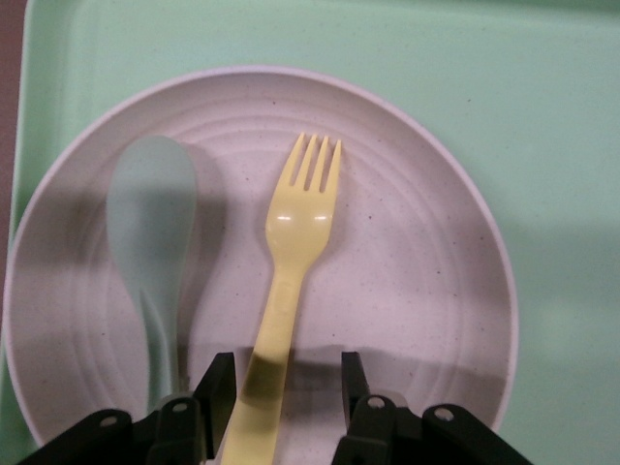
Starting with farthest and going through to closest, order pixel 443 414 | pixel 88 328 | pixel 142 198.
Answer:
pixel 88 328, pixel 142 198, pixel 443 414

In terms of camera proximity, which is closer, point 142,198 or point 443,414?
point 443,414

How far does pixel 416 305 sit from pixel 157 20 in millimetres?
167

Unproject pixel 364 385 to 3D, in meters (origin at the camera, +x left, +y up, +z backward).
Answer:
(-0.018, -0.052, -0.130)

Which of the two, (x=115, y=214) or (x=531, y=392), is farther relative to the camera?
(x=531, y=392)

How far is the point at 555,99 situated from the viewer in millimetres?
155

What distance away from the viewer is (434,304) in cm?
15.7

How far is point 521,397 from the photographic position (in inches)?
6.38

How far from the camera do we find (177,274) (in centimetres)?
14.5

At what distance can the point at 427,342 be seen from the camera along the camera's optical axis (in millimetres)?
158

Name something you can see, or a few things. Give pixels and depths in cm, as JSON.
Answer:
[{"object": "plate", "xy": [417, 272], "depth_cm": 15.7}, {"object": "fork", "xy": [301, 223], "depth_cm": 14.7}, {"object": "tray", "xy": [542, 116], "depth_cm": 15.5}, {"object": "spoon", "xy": [150, 223], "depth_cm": 13.7}]

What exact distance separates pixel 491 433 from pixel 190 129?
14.7 cm

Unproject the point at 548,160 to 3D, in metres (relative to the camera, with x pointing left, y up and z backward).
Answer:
(-0.099, 0.031, -0.156)

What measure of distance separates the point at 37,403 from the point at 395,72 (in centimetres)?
19.7

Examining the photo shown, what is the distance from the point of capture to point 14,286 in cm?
14.1

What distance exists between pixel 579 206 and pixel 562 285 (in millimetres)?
34

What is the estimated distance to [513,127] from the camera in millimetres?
156

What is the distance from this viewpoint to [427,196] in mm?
147
